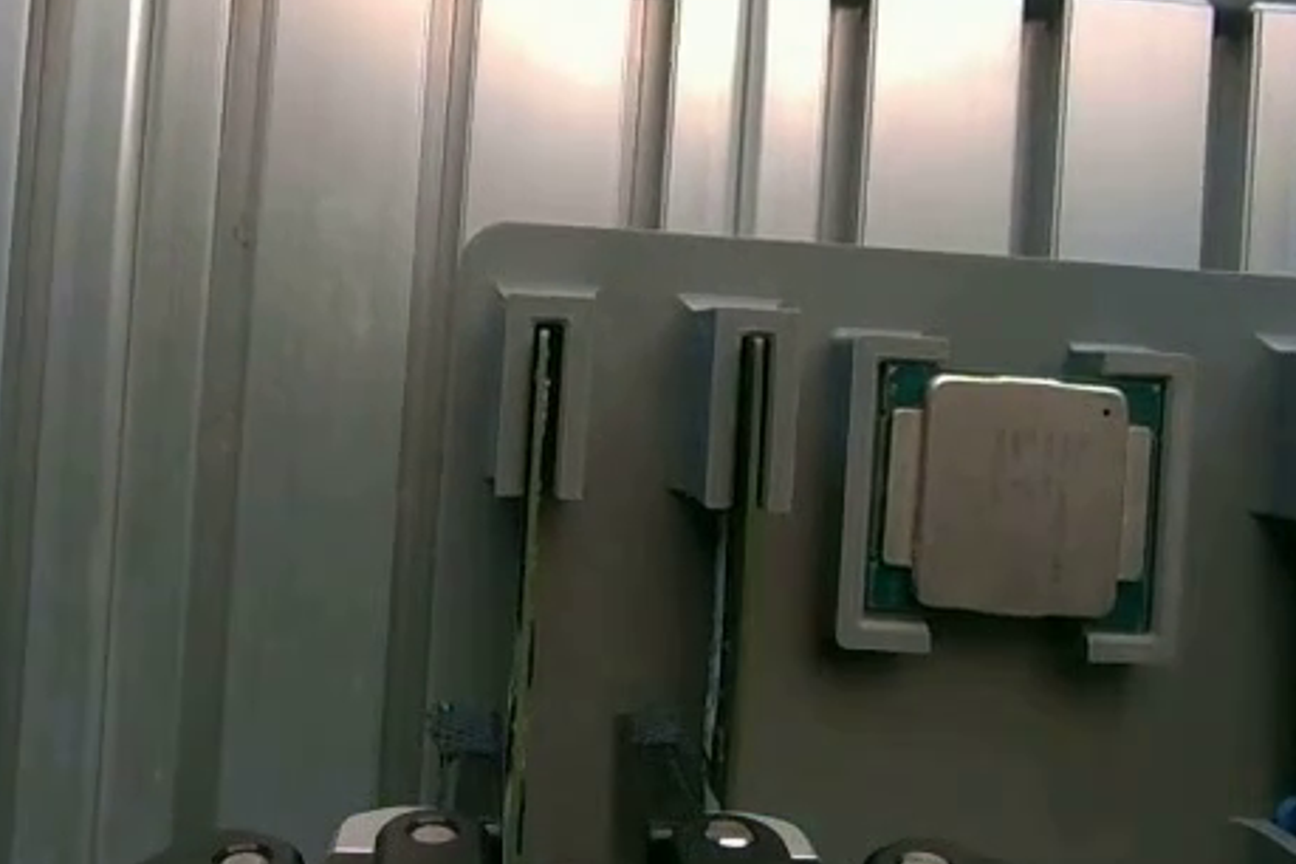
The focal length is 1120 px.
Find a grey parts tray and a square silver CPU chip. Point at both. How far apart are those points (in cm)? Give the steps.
Grey parts tray: pixel (1099, 766), depth ≈ 21.5 cm
Square silver CPU chip: pixel (1023, 456), depth ≈ 20.1 cm
Difference in the image plane ≈ 6.6 cm
Depth difference = 21.5 - 20.1 = 1.4 cm
Total distance = √(difference in the image plane² + depth difference²) = √(6.6² + 1.4²) = 6.7 cm
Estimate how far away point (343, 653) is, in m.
0.22
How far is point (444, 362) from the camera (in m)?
0.22
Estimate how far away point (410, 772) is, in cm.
21.6
